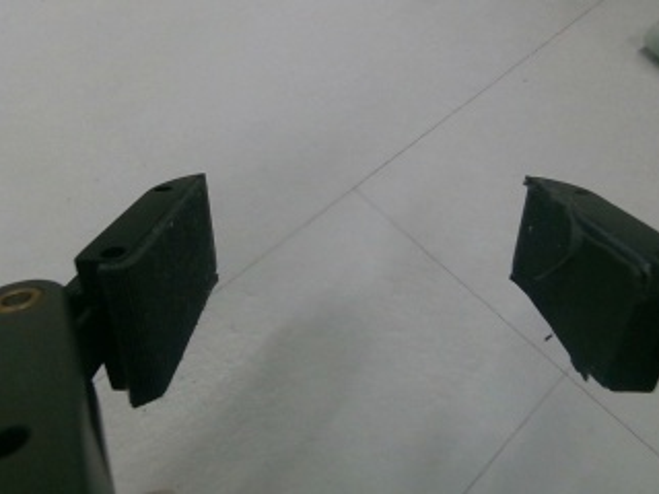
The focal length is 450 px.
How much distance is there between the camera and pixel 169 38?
209 millimetres

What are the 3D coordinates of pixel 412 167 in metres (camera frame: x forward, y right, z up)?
(0.169, 0.032, 0.030)

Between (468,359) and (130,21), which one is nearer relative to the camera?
(468,359)

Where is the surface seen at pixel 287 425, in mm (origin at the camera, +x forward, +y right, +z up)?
(126, -12, -50)

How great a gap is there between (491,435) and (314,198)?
9.5cm

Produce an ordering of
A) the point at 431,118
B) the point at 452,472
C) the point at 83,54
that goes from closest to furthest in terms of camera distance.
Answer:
the point at 452,472
the point at 431,118
the point at 83,54

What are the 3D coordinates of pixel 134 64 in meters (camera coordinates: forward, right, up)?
(0.201, -0.087, 0.082)

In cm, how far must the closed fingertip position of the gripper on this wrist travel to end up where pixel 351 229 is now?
4.9

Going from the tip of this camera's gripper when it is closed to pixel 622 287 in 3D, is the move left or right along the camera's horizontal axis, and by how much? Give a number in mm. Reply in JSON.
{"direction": "right", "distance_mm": 44}

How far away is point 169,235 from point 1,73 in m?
0.178

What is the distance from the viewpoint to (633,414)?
125mm

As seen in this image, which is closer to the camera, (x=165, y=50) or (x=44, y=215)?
(x=44, y=215)

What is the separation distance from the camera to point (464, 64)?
0.196 metres

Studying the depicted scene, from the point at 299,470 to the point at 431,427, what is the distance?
0.038 metres

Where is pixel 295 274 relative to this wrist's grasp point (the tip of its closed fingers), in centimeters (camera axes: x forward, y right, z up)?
(4.1, -1.7, -1.4)

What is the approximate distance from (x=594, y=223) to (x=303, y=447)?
0.092 meters

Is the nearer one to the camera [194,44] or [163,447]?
[163,447]

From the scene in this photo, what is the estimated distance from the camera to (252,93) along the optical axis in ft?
0.624

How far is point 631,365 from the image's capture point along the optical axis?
0.256 ft

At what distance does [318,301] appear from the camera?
14.4cm

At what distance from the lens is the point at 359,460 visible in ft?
0.397

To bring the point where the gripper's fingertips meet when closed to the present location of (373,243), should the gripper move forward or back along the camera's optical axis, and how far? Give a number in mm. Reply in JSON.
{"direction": "forward", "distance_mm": 46}

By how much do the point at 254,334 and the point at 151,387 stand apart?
0.059m

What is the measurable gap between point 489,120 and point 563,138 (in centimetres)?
2.9

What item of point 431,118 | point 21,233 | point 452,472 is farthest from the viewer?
point 431,118

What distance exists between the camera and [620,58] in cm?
19.5

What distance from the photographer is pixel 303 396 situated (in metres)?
0.130
